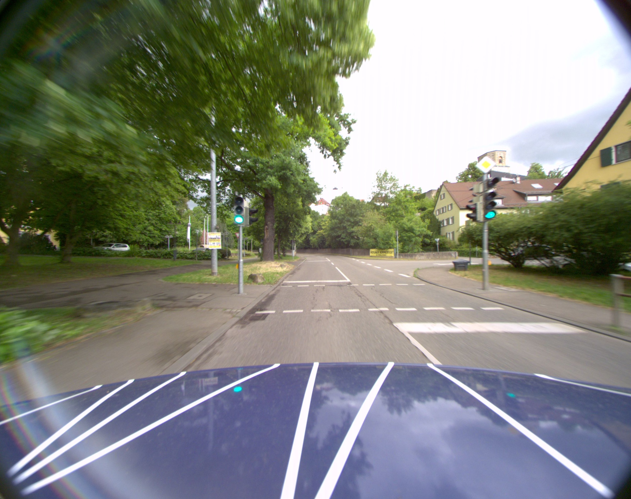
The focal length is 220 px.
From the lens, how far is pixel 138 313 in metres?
5.14

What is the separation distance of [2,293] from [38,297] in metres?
1.99

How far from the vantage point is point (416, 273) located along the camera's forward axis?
14917 mm

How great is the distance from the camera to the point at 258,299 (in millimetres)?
7479

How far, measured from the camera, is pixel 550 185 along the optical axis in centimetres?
3978

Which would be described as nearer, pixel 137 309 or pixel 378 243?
pixel 137 309

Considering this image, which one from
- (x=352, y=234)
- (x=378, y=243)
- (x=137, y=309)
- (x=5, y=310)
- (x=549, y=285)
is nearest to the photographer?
(x=137, y=309)

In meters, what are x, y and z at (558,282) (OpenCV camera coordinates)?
(10.19, 1.26, 9.35)

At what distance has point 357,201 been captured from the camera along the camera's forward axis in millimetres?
41136

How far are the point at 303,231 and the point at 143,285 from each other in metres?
18.9

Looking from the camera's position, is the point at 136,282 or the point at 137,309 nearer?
the point at 137,309

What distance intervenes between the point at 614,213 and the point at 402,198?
31.4 metres

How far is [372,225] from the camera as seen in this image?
32.2 meters

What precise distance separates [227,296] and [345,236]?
35.3 meters

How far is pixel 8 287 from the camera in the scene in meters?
8.11

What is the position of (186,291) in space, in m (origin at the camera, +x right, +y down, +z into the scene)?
(-5.03, 1.49, 8.52)

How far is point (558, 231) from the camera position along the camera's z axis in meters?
8.57

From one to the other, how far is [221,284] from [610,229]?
14.4 metres

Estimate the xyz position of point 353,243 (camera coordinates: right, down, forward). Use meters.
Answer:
(6.58, -1.60, 39.68)

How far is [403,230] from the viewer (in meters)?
33.4

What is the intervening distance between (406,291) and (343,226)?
34.0m

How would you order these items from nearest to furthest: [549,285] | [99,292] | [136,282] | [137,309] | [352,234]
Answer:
[137,309], [99,292], [549,285], [136,282], [352,234]

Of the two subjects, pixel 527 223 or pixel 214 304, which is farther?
pixel 527 223
